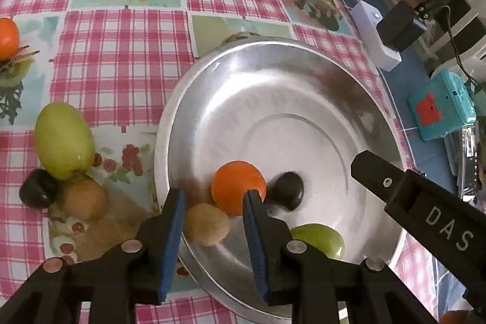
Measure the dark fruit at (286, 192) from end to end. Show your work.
True size ≈ 2.7 cm
Endpoints: (281, 205), (295, 172)
Apparent size = sqrt((295 - 281)^2 + (205 - 172)^2) = 36 px
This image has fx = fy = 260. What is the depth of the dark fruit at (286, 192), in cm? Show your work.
Depth = focal length * true size / apparent size = 260 * 2.7 / 36 = 19.5 cm
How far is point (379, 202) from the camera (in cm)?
21.2
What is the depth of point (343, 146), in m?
0.236
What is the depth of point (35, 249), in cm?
13.3
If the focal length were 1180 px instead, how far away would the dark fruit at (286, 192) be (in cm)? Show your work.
Depth = focal length * true size / apparent size = 1180 * 2.7 / 36 = 88.5 cm
